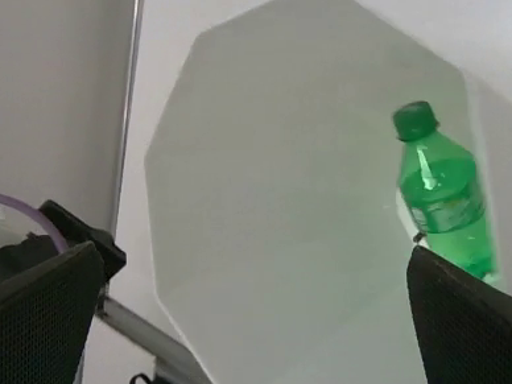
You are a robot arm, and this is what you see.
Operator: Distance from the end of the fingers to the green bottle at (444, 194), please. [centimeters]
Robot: 20.3 cm
